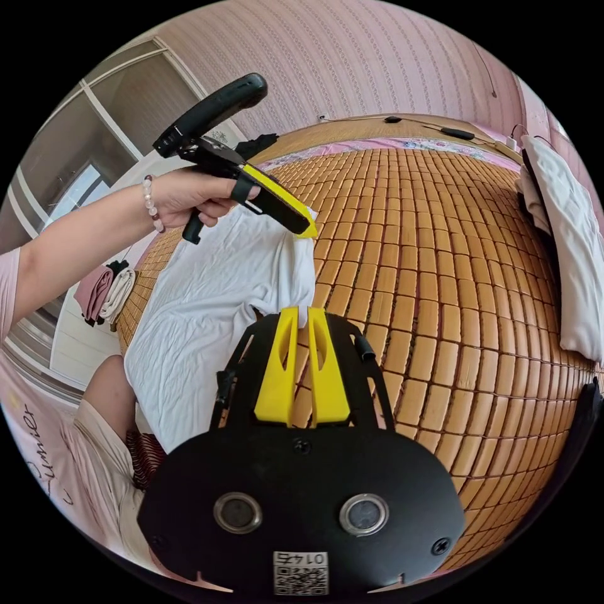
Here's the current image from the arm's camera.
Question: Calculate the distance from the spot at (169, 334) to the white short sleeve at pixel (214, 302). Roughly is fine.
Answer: It comes to 6 inches.

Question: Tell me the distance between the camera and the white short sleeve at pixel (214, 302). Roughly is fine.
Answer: About 11 inches.

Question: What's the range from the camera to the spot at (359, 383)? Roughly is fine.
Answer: It's 3 inches away.

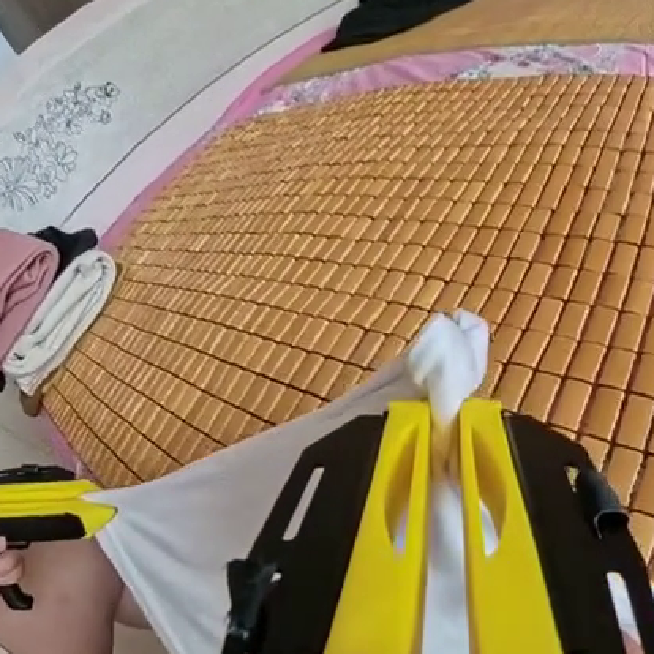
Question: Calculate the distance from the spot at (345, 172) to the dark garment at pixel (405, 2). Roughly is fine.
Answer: It comes to 42 inches.

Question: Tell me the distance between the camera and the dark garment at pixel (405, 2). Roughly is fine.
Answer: About 50 inches.

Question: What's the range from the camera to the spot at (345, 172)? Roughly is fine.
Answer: It's 26 inches away.

